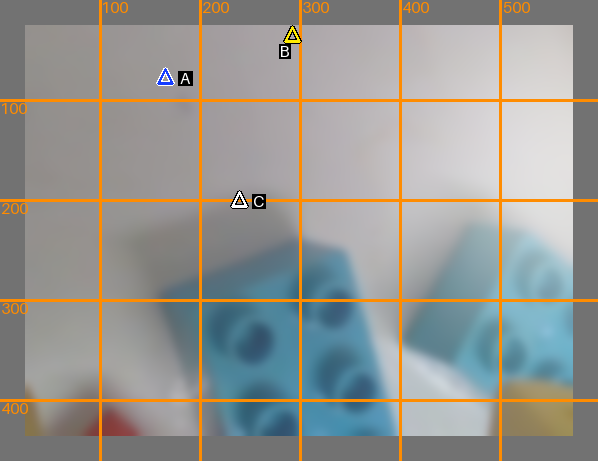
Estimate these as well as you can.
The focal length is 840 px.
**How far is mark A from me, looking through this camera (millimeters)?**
156

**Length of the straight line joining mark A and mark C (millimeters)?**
28

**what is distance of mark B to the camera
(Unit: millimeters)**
167

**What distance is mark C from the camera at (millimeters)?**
165

